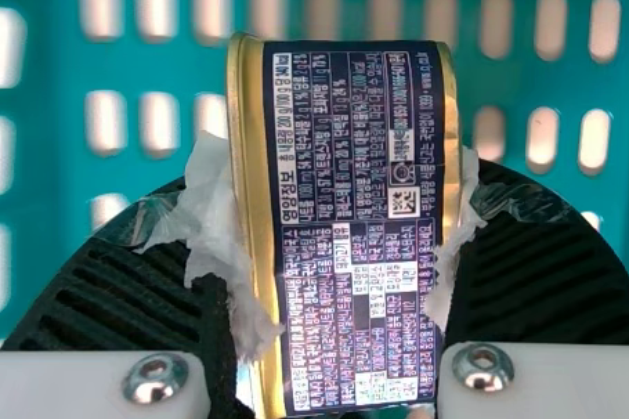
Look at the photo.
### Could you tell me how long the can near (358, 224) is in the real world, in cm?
~8.0 cm.

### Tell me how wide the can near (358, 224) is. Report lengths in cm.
~4.4 cm.

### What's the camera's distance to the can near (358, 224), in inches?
~4.4 in.

